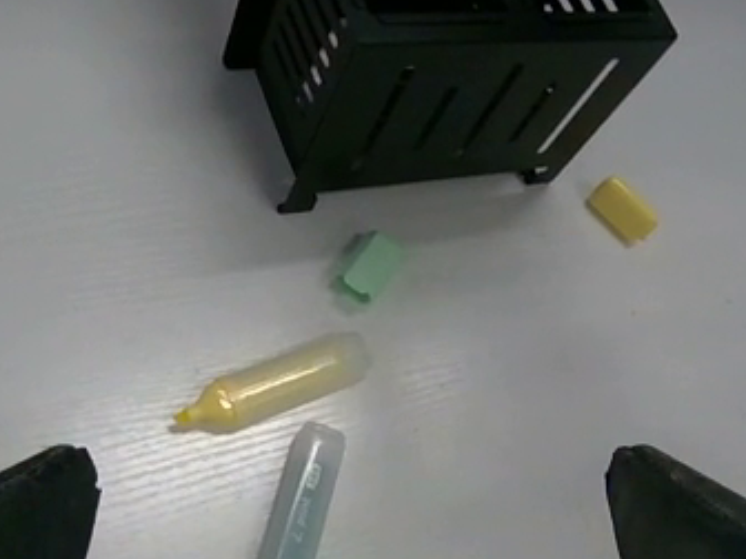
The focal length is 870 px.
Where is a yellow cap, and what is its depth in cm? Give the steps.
Location: (622, 209)
Opposite edges: (597, 186), (647, 236)
Size in pixels = sqrt((647 - 597)^2 + (236 - 186)^2) = 71 px
Physical size: about 4.5 cm
Distance = focal length * physical size / size in pixels = 870 * 4.5 / 71 = 55.1 cm
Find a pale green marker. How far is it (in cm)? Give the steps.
Location: (296, 533)
Opposite edges: (266, 527), (320, 542)
Size in pixels = sqrt((320 - 266)^2 + (542 - 527)^2) = 56 px
Physical size: about 2.5 cm
Distance = focal length * physical size / size in pixels = 870 * 2.5 / 56 = 38.8 cm
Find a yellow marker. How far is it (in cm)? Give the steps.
Location: (267, 384)
Opposite edges: (173, 425), (367, 350)
Size in pixels = sqrt((367 - 173)^2 + (425 - 350)^2) = 208 px
Physical size: about 10.5 cm
Distance = focal length * physical size / size in pixels = 870 * 10.5 / 208 = 43.9 cm
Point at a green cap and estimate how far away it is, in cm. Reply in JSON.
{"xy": [369, 265], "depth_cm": 45.3}
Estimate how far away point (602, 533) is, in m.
0.46
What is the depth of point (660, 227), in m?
0.57
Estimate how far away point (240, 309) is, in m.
0.43
